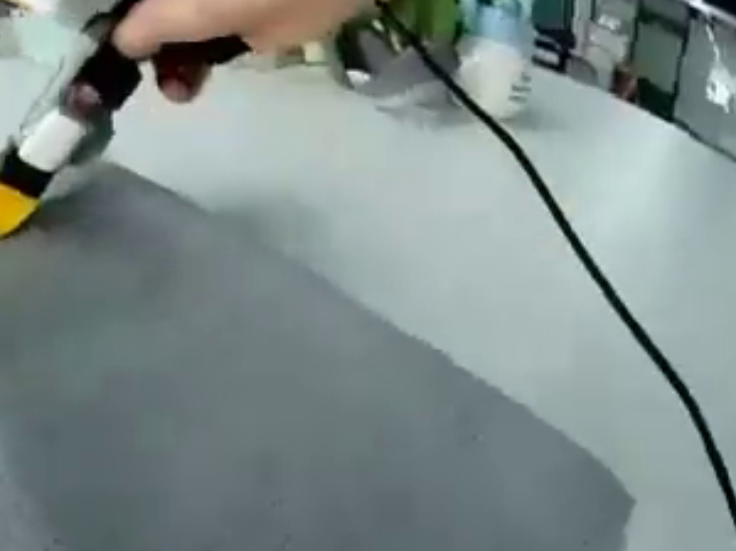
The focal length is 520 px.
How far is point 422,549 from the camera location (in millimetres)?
125

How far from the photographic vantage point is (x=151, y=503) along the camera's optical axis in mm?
121

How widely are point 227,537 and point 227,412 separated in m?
0.04

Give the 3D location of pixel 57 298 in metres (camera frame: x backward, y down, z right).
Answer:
(-0.185, 0.006, -0.124)

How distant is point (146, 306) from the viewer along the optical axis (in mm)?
188

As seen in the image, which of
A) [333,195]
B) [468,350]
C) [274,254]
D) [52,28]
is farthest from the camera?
[52,28]

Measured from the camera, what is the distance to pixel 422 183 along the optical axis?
1.071ft

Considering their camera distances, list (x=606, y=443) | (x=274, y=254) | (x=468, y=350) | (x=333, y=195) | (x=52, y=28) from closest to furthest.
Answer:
(x=606, y=443) → (x=468, y=350) → (x=274, y=254) → (x=333, y=195) → (x=52, y=28)

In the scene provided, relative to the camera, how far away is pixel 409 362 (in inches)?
7.30

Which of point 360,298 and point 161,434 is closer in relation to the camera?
point 161,434

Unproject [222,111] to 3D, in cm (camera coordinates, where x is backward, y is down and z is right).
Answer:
(-41.1, -13.9, -11.1)

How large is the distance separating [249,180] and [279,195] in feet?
0.08

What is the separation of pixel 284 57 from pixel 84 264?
491 mm

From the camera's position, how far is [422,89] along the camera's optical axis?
0.50 m

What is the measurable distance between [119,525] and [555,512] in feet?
0.42

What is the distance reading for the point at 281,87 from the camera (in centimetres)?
49.3

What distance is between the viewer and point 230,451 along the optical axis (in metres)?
0.14

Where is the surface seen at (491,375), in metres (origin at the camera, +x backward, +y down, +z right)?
(-0.191, 0.035, 0.047)

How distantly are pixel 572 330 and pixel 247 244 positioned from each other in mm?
153

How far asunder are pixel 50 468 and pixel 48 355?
52 mm

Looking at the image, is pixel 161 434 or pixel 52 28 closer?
pixel 161 434

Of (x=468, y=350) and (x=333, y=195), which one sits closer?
(x=468, y=350)

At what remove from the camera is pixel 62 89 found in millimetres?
187
